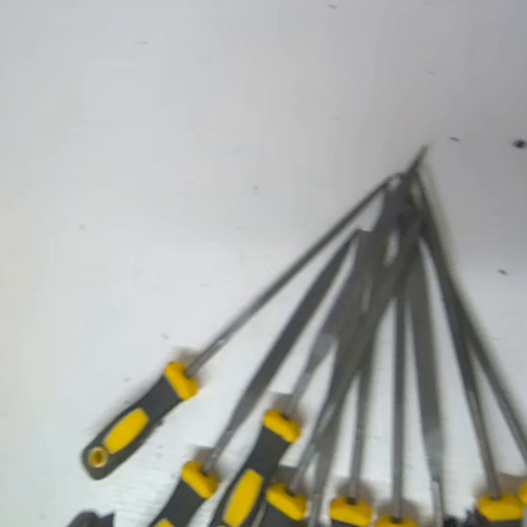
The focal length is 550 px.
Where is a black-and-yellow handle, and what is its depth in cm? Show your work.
Location: (115, 443)
Endpoints: (85, 469), (187, 374)
Apparent size = sqrt((187 - 85)^2 + (469 - 374)^2) = 139 px
True size ≈ 6.0 cm
Depth = focal length * true size / apparent size = 550 * 6.0 / 139 = 23.7 cm
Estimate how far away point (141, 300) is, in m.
0.249
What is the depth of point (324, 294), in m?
0.226
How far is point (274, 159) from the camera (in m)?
0.235
